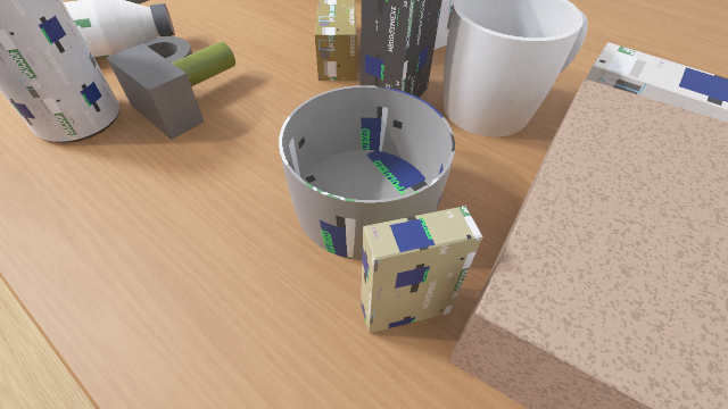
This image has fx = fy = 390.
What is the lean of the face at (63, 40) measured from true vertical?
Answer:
About 0 degrees.
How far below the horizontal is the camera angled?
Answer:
About 50 degrees.
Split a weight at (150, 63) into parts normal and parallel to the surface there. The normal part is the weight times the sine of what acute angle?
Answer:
About 90 degrees.
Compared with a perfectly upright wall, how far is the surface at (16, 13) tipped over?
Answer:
About 0 degrees.
